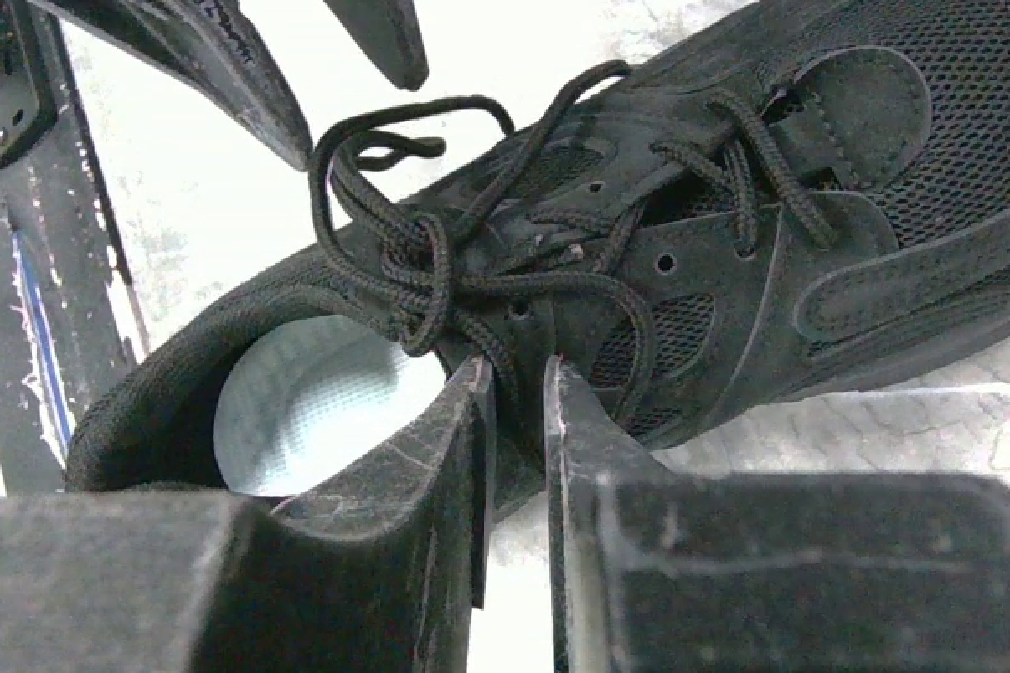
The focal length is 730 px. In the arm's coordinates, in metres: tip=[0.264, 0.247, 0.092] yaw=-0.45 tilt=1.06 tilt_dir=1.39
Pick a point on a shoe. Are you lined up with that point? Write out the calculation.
Shoe: pixel (764, 228)
Spot straight below the gripper: (526, 375)
Error right in the picture ≈ 0.046 m
Error up in the picture ≈ 0.028 m
Picture right, in the arm's axes = (cos(yaw), sin(yaw)) = (cos(-0.45), sin(-0.45)) = (0.900, -0.435)
Picture up, in the arm's axes = (-sin(yaw), cos(yaw)) = (0.435, 0.900)
Move = error right × picture right + error up × picture up = 0.046 × (0.900, -0.435) + 0.028 × (0.435, 0.900) = (0.054, 0.005) m
Goal = tip + move = (0.264, 0.247) + (0.054, 0.005) = (0.318, 0.252) m
Distance to move = √(0.054² + 0.005²) = 0.054 m
Lined up (within 0.02 m)? 0.054 ≥ 0.02, so no
